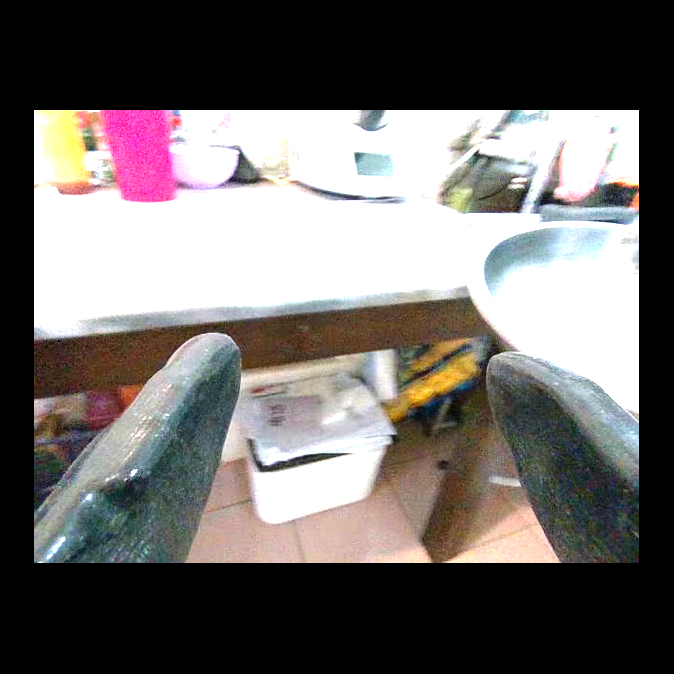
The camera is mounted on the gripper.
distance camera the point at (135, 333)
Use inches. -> 11.7 inches
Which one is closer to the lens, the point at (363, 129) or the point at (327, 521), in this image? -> the point at (363, 129)
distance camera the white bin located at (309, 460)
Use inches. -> 31.4 inches
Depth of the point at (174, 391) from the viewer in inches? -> 2.7 inches
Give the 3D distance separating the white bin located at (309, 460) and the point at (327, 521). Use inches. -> 8.8 inches
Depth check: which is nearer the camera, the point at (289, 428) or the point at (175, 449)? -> the point at (175, 449)
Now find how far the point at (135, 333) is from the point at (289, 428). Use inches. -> 22.2 inches
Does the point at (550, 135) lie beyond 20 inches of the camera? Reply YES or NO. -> YES
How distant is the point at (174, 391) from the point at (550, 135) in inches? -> 37.7 inches
